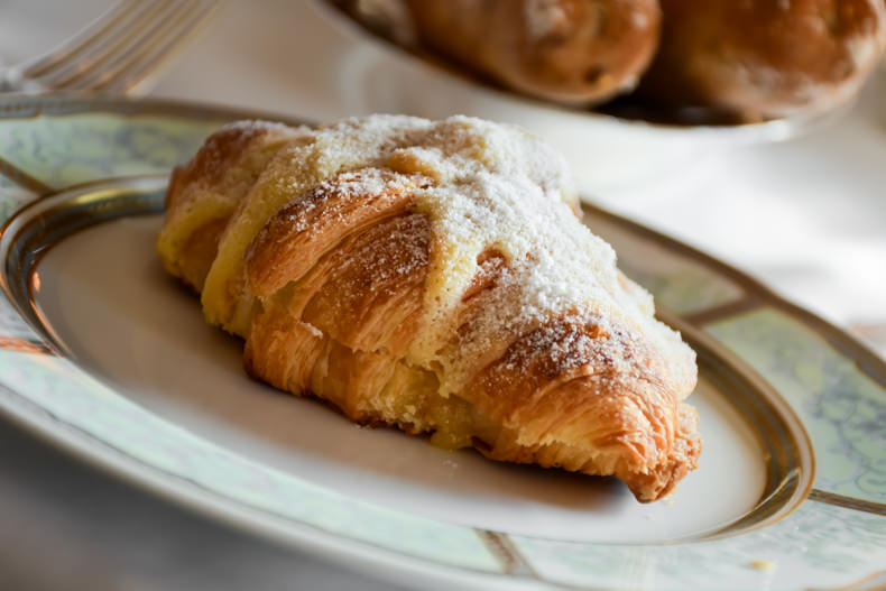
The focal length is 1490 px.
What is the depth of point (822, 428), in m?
0.36
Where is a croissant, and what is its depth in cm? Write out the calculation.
Pixel: (435, 291)
Opposite edges: (175, 169), (695, 421)
Size in pixels = sqrt((695 - 175)^2 + (421 - 169)^2) = 578 px
Real size: about 12.5 cm
Depth = focal length * real size / size in pixels = 1490 * 12.5 / 578 = 32.2 cm
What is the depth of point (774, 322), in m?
0.41
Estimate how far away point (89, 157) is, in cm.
39.2
